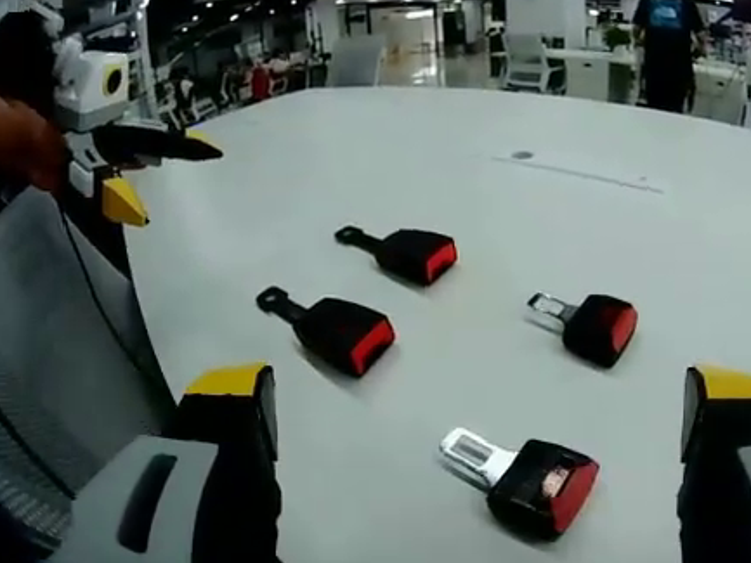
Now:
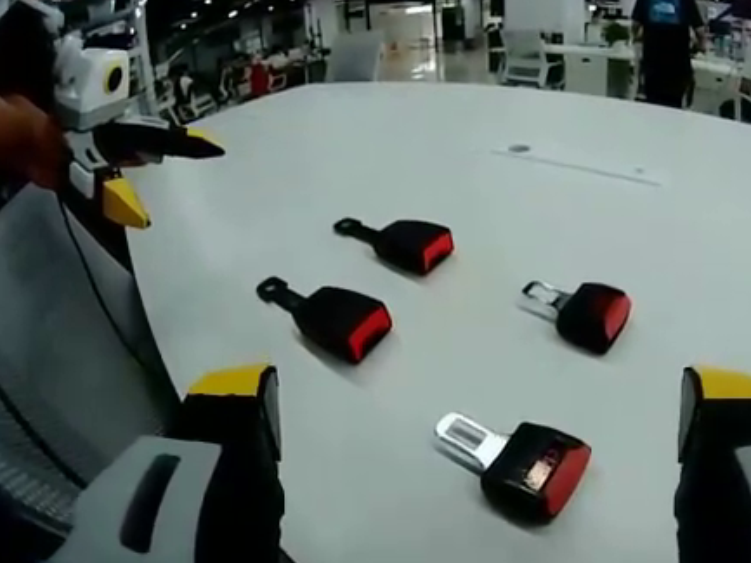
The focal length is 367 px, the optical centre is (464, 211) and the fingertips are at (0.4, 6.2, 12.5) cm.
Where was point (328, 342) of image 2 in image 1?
[330, 355]
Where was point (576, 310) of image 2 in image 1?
[583, 323]
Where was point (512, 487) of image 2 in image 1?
[519, 505]
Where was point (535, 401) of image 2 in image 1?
[540, 416]
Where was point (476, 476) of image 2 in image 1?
[482, 493]
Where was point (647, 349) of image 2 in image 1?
[653, 361]
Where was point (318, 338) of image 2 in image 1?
[319, 351]
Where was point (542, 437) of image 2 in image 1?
[549, 454]
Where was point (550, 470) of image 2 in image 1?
[558, 487]
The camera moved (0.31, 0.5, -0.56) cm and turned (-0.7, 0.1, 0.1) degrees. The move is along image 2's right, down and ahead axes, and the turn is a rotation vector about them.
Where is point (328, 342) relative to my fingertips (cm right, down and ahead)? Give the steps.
Match in image 1: (330, 355)
Lens distortion: too large to triangulate
Depth by eye ≈ 24.9 cm
Right of the camera ≈ -10.2 cm
Down from the camera ≈ 9.8 cm
From the fingertips = (right, down, depth) - fingertips = (-10.2, 9.8, 24.9) - (0.4, 6.2, 12.5) = (-10.6, 3.6, 12.4) cm
Between the fingers? no
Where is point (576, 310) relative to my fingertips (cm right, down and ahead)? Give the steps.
Match in image 1: (583, 323)
Lens distortion: small
Corrected for the turn = (583, 323) rotated by (0.7, -0.1, -0.1) degrees = (582, 318)
Parallax in y = 318 - 310 = 8 px, too small to triangulate
Depth by eye ≈ 25.9 cm
Right of the camera ≈ 8.4 cm
Down from the camera ≈ 7.5 cm
From the fingertips = (right, down, depth) - fingertips = (8.4, 7.5, 25.9) - (0.4, 6.2, 12.5) = (8.0, 1.3, 13.4) cm
Between the fingers? no
